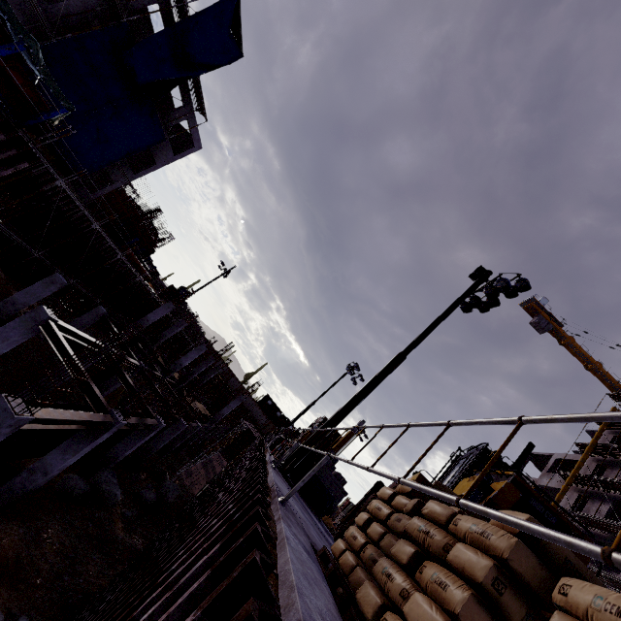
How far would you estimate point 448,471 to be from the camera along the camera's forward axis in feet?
28.3

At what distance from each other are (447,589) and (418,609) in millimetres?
205

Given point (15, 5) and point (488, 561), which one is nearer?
point (488, 561)

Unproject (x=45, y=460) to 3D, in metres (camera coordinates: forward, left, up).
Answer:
(10.16, 8.68, -4.90)

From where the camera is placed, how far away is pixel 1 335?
1130 centimetres

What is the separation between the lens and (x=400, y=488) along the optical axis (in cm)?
371

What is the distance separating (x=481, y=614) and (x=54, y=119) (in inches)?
593

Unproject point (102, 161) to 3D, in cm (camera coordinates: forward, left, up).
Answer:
(2317, 1553, 1112)

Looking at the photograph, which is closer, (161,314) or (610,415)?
(610,415)

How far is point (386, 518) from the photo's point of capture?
3.35 m

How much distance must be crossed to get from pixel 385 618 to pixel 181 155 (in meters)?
34.7

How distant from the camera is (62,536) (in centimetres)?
1036

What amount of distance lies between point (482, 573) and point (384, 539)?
1.47 metres

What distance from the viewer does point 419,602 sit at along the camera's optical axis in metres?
1.85

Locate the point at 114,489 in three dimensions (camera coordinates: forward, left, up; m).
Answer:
(13.60, 8.56, -7.84)

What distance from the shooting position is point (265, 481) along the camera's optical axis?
443 centimetres

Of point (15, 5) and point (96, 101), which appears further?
point (96, 101)

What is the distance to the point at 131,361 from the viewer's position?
19.6 metres

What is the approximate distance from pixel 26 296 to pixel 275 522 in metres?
20.6

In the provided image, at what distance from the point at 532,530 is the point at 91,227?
86.1 feet

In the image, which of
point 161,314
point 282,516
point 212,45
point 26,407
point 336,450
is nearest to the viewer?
point 282,516

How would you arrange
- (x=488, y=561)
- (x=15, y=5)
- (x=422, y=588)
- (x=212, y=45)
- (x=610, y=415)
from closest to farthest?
(x=610, y=415), (x=488, y=561), (x=422, y=588), (x=15, y=5), (x=212, y=45)

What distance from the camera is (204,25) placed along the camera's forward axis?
67.4 feet
